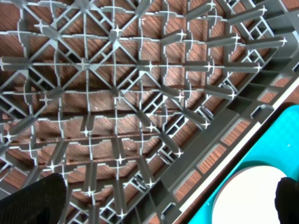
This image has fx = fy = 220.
the rack near (123, 87) sideways correction = left 7 cm
gripper advance to level with the rack near (123, 87) = 24 cm
